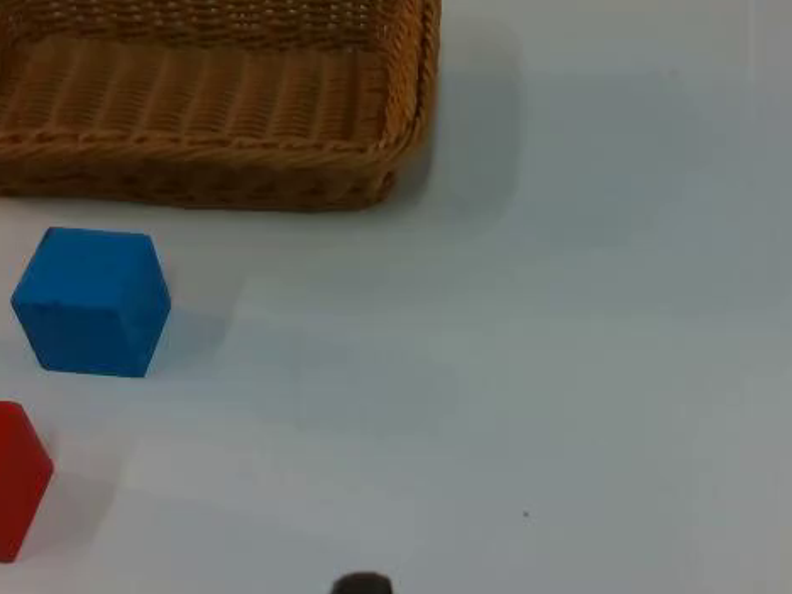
For the blue block, the width is 2.9 in.
The scene depth at the basket is 24.9 in.
